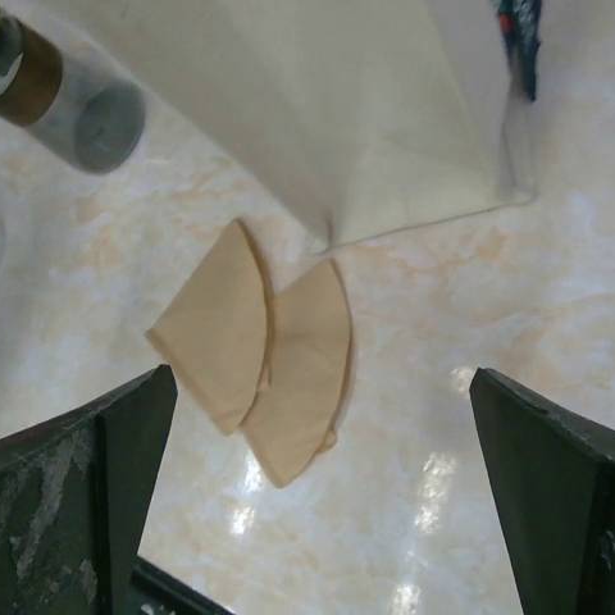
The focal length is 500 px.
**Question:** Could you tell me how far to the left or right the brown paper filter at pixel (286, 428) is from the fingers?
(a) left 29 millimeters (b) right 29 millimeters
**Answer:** a

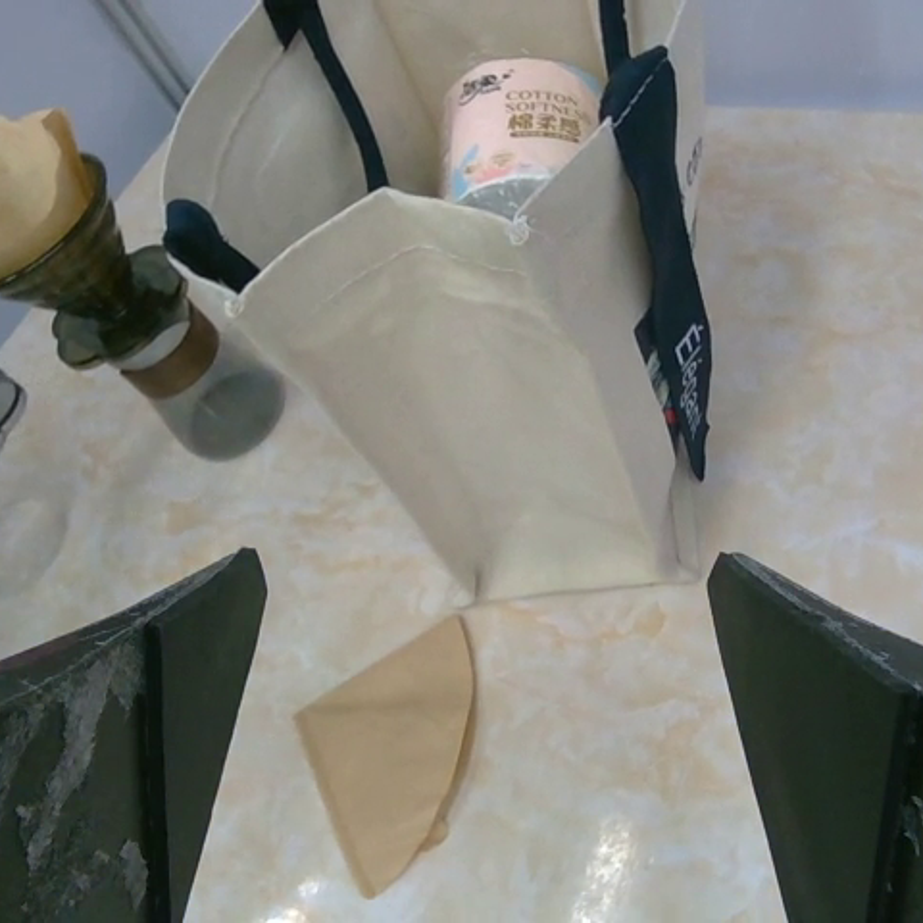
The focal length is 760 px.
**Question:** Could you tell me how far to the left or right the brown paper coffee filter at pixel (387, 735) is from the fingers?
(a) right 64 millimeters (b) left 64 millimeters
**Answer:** b

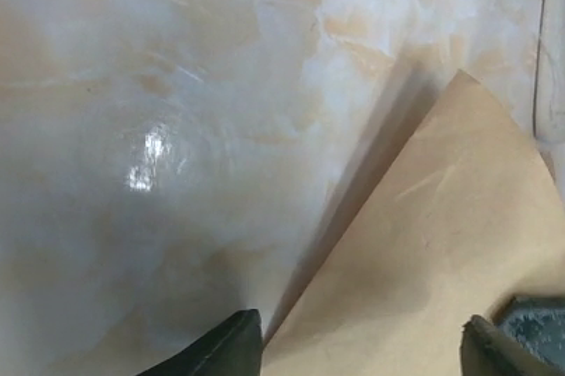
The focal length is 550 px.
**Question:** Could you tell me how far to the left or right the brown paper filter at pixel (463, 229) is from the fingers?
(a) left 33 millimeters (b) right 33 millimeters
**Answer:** b

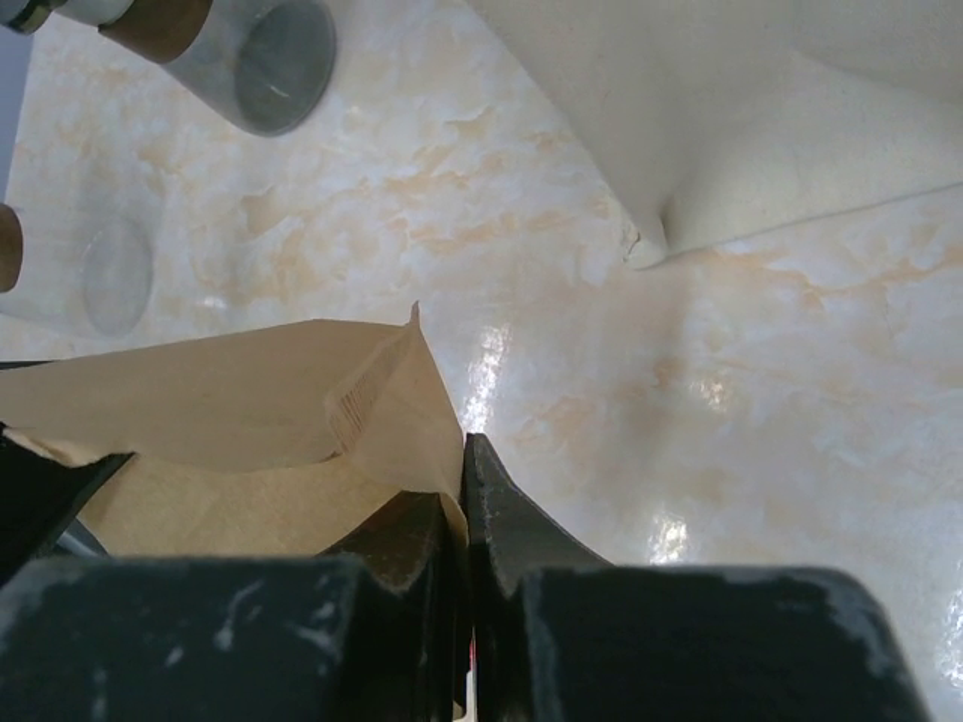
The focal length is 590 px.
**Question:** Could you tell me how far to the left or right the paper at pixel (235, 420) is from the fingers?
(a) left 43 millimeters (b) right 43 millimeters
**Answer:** a

